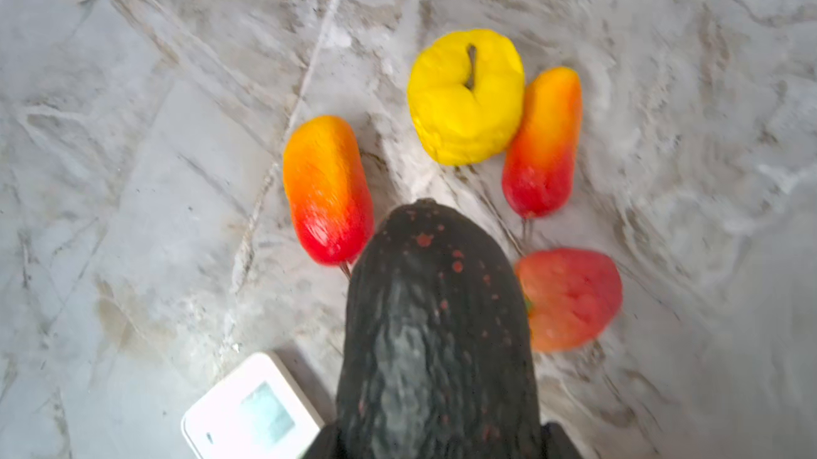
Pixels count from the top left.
**If a robot correctly reported which side of the orange-yellow oblong fruit at [327, 191] the yellow fruit at [465, 76] is on, what did it report, left or right?**
right

**To crop the orange-yellow oblong fruit at [327, 191] out of this picture while leaving the yellow fruit at [465, 76] in, which edge, left or right, should the crop come from?**
left

**Using screen coordinates where y increases downward, is the dy needed to move a cursor from the yellow fruit at [465, 76] to the orange-yellow oblong fruit at [327, 191] positive or negative?**
positive

